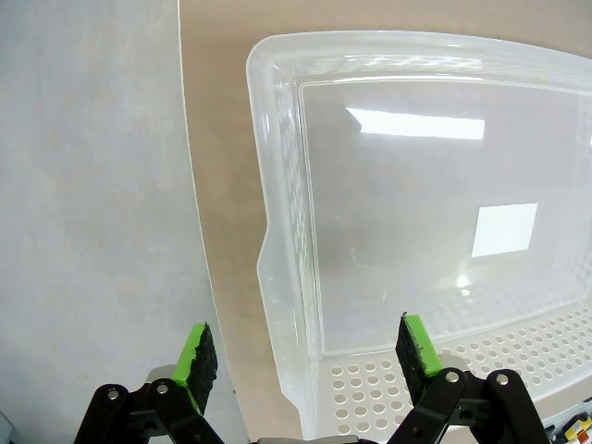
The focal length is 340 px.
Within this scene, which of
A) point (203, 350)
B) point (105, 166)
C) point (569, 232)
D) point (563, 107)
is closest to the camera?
point (203, 350)

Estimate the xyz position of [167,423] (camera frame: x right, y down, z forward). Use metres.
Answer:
(-0.036, 0.055, 0.078)

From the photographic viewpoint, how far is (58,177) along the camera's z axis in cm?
105.9

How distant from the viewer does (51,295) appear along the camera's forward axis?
1294 mm

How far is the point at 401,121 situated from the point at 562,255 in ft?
0.575

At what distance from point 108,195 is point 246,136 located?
1.141 meters

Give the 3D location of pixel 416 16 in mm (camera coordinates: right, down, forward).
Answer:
(61, -106, 138)

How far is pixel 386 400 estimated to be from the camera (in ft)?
0.643

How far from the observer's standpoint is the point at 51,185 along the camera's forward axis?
1072 mm

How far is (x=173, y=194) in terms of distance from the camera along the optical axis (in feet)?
3.595

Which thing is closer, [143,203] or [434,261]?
[434,261]

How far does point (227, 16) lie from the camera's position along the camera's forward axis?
0.459 ft

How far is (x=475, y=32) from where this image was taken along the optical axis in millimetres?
140

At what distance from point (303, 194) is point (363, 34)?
10.5cm

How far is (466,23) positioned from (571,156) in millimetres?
118

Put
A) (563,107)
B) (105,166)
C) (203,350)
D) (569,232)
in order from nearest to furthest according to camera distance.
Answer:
(203,350)
(563,107)
(569,232)
(105,166)

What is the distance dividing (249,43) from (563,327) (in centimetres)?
31.4

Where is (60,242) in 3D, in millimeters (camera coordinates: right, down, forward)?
(-993, 67, 1175)

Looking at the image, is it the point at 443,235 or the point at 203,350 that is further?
the point at 443,235

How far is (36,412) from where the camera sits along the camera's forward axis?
6.010ft

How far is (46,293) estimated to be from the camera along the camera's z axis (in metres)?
1.287

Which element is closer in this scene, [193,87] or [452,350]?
[193,87]

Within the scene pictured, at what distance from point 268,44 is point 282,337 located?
105 mm
